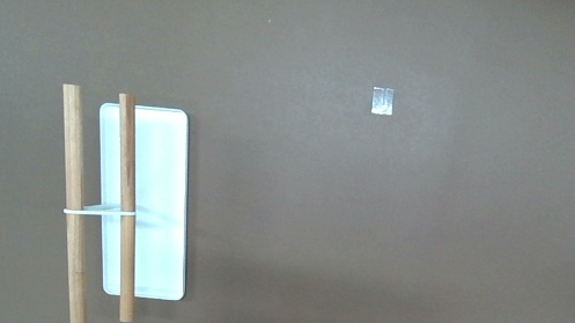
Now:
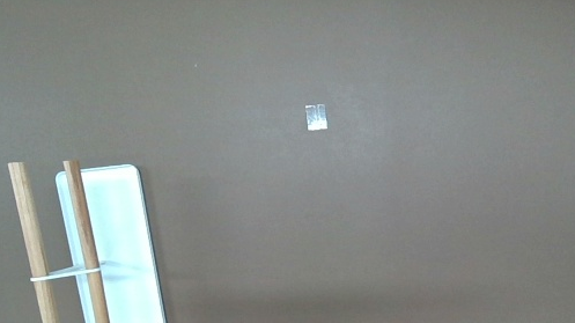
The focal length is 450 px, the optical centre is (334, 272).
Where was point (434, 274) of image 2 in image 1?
[465, 284]
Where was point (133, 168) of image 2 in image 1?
[183, 114]
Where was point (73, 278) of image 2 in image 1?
[99, 217]
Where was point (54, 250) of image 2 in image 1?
[89, 184]
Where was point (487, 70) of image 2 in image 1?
[566, 88]
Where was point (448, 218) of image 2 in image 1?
[492, 230]
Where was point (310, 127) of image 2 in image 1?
[374, 110]
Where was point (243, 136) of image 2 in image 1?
[303, 104]
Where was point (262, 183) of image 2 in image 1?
[312, 157]
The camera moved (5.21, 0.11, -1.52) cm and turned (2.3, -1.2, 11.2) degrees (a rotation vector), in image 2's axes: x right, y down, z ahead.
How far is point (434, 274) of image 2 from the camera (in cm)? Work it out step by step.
Same point in image 1: (465, 284)
Lens distortion: small
With the camera's turn undone = (465, 284) rotated by (-2.3, 1.2, -11.2) degrees = (477, 275)
Disparity in x = 477 − 434 = 43 px
Pixels from centre = 477 − 334 = 143 px
Depth = (focal length × move right − pixels from centre × move ahead) ÷ disparity = (450 × 5.21 − 143 × (-1.52)) ÷ 43 = (2344.5 − (-217.36)) ÷ 43 = 2561.86 ÷ 43 = 59.6 cm
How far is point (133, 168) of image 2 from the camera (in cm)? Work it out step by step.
Same point in image 1: (183, 114)
Lens distortion: small
With the camera's turn undone = (183, 114) rotated by (-2.3, 1.2, -11.2) degrees = (170, 166)
Disparity in x = 170 − 133 = 37 px
Pixels from centre = 170 − 334 = -164 px
Depth = (focal length × move right − pixels from centre × move ahead) ÷ disparity = (450 × 5.21 − (-164) × (-1.52)) ÷ 37 = (2344.5 − 249.28) ÷ 37 = 2095.22 ÷ 37 = 56.6 cm
